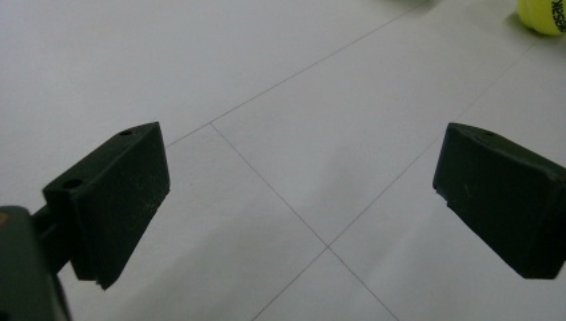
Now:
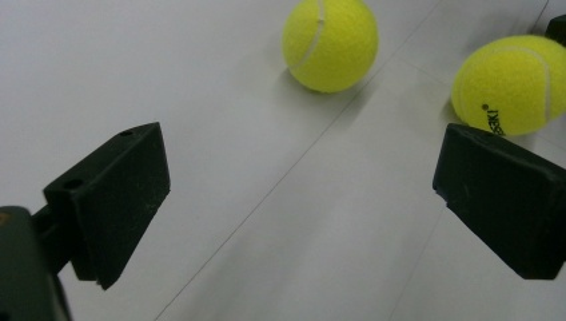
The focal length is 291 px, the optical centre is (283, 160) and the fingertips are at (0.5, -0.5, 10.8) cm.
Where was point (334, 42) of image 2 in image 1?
out of view
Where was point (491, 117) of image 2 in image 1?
[556, 3]
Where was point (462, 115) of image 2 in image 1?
[529, 22]
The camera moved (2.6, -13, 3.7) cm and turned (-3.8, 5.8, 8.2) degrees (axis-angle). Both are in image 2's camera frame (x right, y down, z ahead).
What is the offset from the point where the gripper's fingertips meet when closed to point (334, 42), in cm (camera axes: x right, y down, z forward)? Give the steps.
In image 1: out of view, so can't triangulate
Depth by eye ≈ 17.4 cm
Right of the camera = (x − centre x) × depth / focal length = (334 − 283) × 17.4 / 291 = 3.0 cm
Down from the camera = (y − centre y) × depth / focal length = (42 − 160) × 17.4 / 291 = -7.1 cm
Offset = (right, down, depth) − fingertips = (3.0, -7.1, 17.4) − (0.5, -0.5, 10.8) = (2.5, -6.6, 6.6) cm
Would closing now pinch that exact spot? no
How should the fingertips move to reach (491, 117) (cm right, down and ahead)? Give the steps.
In image 1: (556, 3)
Lens distortion: small
With the camera's turn undone = (556, 3) rotated by (3.8, -5.8, -8.2) degrees = (490, -43)
Disparity in y = -43 − 117 = -160 px
Pixels from centre = -43 − 160 = -203 px
Depth = (focal length × move down − pixels from centre × move ahead) / disparity = (291 × (-13) − (-203) × 3.7) / (-160) = (-3783 − (-751.1)) / (-160) = -3031.9 / (-160) = 18.9 cm
Right of the camera ≈ 13.7 cm
Down from the camera ≈ -2.9 cm
Offset = (right, down, depth) − fingertips = (13.7, -2.9, 18.9) − (0.5, -0.5, 10.8) = (13.2, -2.4, 8.1) cm
Would closing now pinch that exact spot? no
